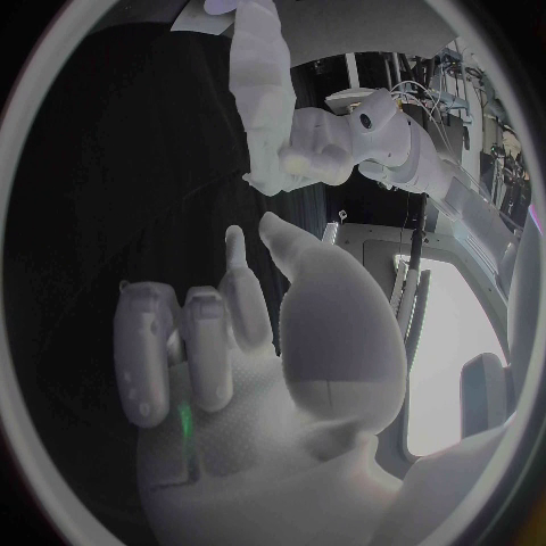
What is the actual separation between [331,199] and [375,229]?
93.4cm

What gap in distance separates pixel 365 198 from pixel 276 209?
2.13 metres

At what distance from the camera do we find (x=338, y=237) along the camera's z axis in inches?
100.24

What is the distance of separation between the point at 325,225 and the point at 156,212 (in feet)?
9.33

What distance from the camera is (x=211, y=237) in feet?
2.07

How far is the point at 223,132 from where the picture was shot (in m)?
0.59

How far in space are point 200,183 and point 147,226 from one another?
0.26m

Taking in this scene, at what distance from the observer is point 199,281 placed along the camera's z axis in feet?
1.95

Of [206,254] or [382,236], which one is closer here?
[206,254]

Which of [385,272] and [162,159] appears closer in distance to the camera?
[162,159]

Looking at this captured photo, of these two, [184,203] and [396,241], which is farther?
[396,241]

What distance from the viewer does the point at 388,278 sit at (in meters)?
1.64

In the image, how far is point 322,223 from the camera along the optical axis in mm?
2485

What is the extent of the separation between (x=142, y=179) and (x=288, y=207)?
3.540 ft

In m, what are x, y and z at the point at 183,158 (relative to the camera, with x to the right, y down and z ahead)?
(-0.317, -0.341, 0.459)

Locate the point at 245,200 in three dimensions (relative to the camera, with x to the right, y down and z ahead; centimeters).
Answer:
(-12.9, -31.6, 79.9)

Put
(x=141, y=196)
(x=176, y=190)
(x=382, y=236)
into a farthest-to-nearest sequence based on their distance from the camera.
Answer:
(x=382, y=236) → (x=176, y=190) → (x=141, y=196)

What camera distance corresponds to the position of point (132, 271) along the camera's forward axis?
362mm

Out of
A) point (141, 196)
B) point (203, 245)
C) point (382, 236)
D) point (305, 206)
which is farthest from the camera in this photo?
point (382, 236)

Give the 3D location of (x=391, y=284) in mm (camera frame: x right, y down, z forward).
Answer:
(1544, 123, 1553)

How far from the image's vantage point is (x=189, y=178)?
498 mm

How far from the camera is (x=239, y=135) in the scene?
0.68m

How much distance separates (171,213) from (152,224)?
0.249 feet
